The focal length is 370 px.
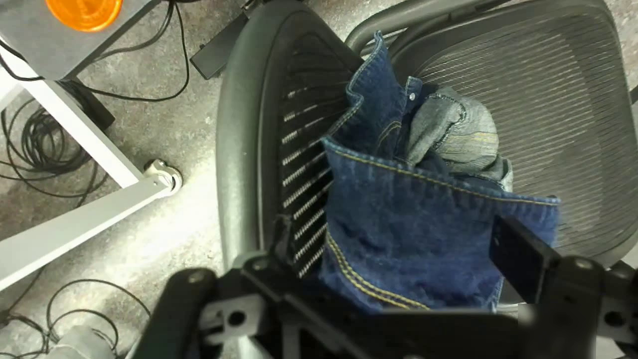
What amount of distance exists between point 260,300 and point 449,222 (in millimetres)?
85

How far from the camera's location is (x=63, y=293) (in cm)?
122.6

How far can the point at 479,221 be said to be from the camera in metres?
0.15

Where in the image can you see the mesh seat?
(544,99)

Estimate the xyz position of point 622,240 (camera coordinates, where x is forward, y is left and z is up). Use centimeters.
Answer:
(68.1, -56.1, -11.1)

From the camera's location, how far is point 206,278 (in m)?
0.11

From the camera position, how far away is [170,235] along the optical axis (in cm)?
117.6

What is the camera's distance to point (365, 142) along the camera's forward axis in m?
0.26

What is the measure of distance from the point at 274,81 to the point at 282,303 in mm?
119

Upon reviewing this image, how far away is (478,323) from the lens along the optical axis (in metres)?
0.09

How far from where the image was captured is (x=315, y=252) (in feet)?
0.67

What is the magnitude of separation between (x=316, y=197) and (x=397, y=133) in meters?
0.16

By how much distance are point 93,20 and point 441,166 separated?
366 millimetres

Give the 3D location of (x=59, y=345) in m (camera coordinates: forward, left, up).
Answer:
(1.064, 0.760, -0.480)

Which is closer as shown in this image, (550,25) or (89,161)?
(550,25)

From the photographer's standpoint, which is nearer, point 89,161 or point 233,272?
point 233,272

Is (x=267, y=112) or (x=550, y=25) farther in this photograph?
(x=550, y=25)

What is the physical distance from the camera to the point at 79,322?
1.25 m

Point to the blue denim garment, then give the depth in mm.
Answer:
(414, 239), 155 mm
